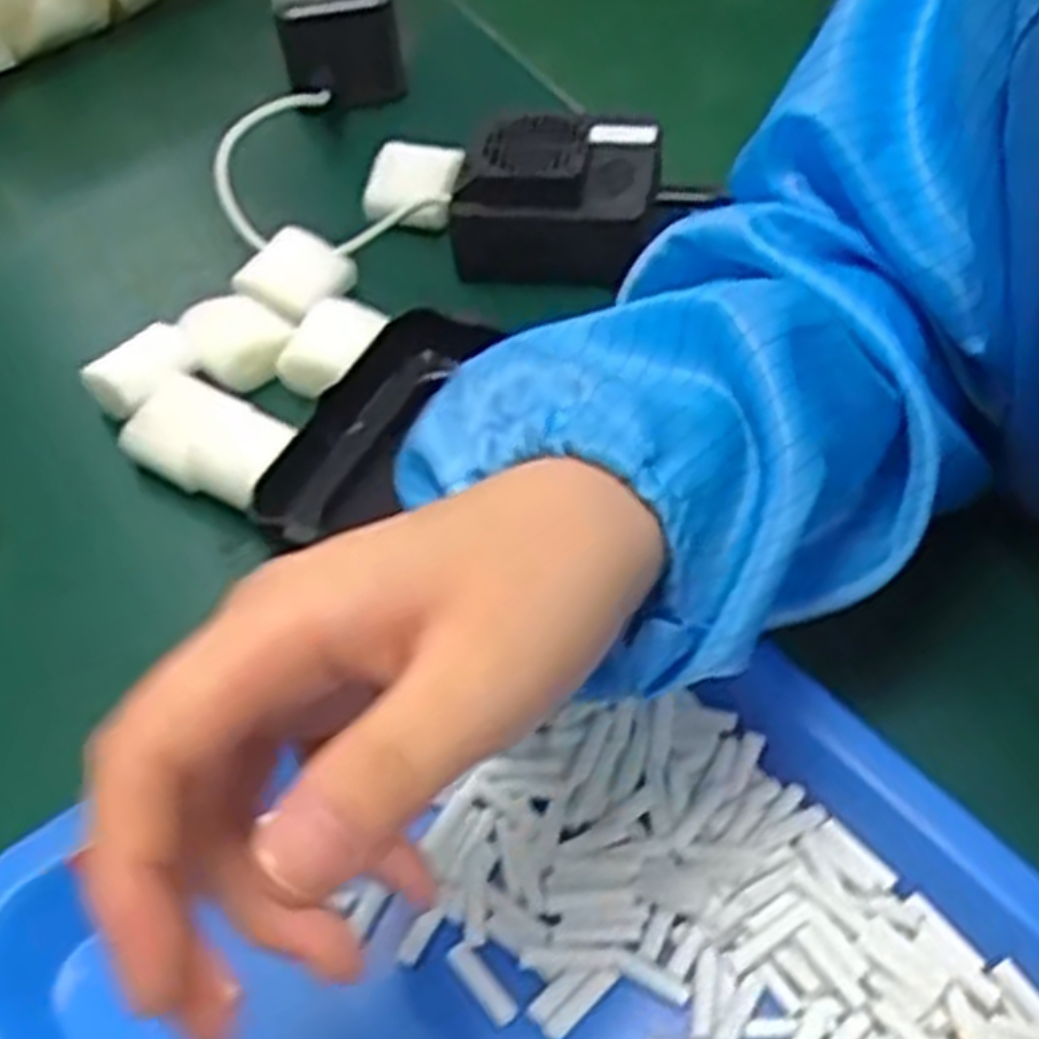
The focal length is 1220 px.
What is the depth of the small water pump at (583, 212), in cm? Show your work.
Edge pixels: (452, 191), (719, 201)
Physical span ≈ 10.5 cm
Span in the image = √((719 − 452)² + (201 − 191)²) = 267 px
Depth = focal length × physical span ÷ span in the image = 1220 × 10.5 ÷ 267 = 48.0 cm
